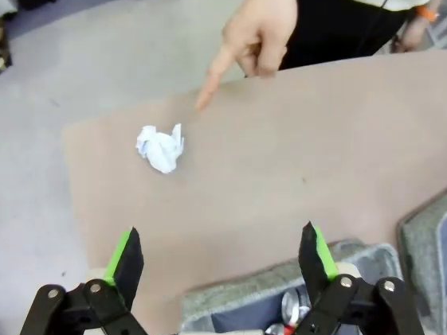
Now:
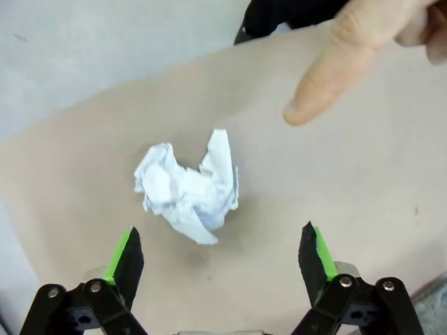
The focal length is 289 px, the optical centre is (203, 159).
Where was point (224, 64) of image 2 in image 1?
[182, 97]
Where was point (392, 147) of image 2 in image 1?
[276, 139]
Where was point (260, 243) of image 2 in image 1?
[196, 183]
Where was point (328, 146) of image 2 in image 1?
[233, 135]
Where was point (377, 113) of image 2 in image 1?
[264, 121]
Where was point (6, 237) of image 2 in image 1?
[15, 269]
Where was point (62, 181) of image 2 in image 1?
[101, 144]
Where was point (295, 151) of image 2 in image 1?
[214, 137]
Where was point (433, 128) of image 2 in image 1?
[311, 131]
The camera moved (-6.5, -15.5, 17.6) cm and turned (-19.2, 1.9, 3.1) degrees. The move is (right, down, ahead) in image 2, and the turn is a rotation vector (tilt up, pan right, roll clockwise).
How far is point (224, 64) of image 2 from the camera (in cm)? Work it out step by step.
In image 1: (182, 97)
Lens distortion: small
Without the rotation = (182, 97) rotated by (19.2, -1.9, -3.1) degrees = (162, -15)
Parallax in y = -15 - 64 = -79 px
Pixels from centre = -15 - 159 = -174 px
Depth = (focal length * move down - pixels from centre * move ahead) / parallax = (289 * (-15.5) - (-174) * 17.6) / (-79) = (-4479.5 - (-3062.4)) / (-79) = -1417.1 / (-79) = 17.9 cm
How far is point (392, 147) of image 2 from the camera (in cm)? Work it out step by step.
In image 1: (276, 139)
Lens distortion: too large to triangulate
Estimated depth ~ 19.6 cm
